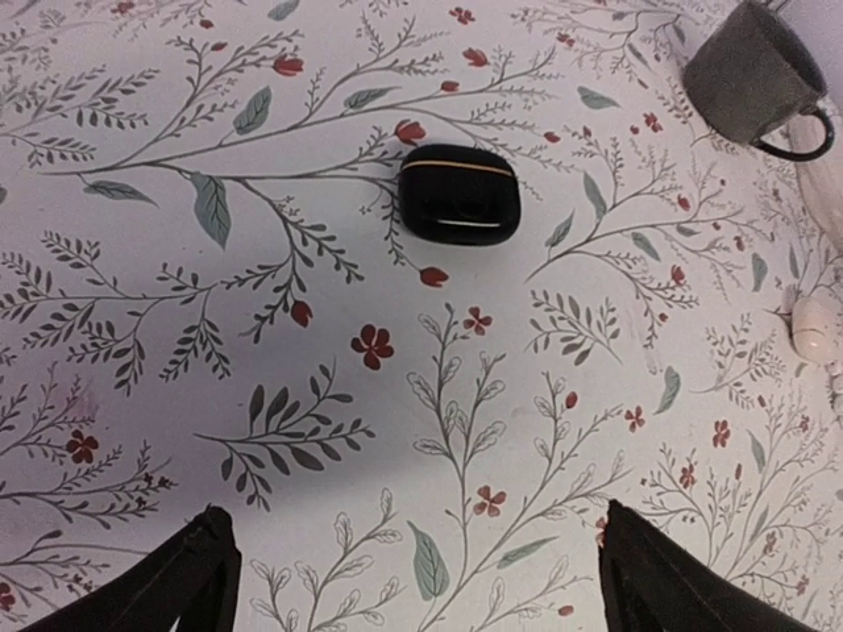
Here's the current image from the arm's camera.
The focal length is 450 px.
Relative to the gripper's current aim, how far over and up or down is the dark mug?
226 mm right, then 135 mm up
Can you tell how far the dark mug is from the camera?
217 mm
